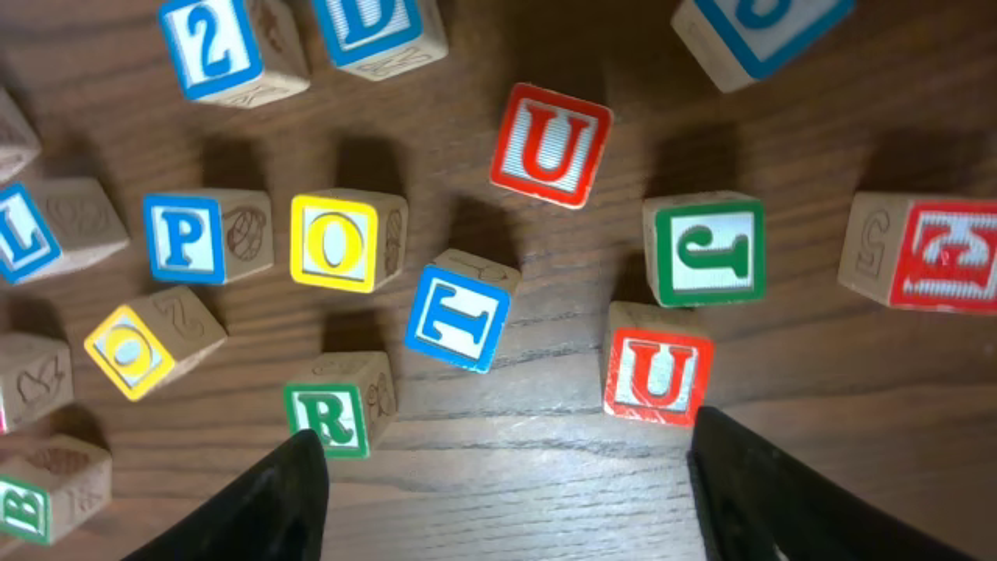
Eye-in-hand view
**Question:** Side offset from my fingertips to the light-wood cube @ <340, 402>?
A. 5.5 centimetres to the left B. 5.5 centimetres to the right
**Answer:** A. 5.5 centimetres to the left

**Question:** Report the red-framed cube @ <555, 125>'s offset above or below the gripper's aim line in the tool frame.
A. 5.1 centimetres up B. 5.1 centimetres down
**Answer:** A. 5.1 centimetres up

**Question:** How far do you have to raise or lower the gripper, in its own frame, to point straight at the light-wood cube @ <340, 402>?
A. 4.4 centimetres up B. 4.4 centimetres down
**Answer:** B. 4.4 centimetres down

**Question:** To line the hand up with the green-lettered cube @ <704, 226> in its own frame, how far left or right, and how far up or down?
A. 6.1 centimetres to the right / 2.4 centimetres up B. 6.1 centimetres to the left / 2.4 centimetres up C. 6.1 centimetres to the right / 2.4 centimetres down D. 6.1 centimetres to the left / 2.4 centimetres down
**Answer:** A. 6.1 centimetres to the right / 2.4 centimetres up

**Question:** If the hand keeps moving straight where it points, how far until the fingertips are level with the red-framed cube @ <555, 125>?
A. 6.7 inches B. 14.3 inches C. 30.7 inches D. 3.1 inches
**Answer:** D. 3.1 inches

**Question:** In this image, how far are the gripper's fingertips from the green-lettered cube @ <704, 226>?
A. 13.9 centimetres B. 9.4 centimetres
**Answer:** B. 9.4 centimetres

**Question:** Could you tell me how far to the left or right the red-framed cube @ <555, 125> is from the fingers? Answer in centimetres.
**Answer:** 1.7 centimetres to the right

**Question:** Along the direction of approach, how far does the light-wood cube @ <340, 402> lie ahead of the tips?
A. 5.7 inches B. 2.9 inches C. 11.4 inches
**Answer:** B. 2.9 inches

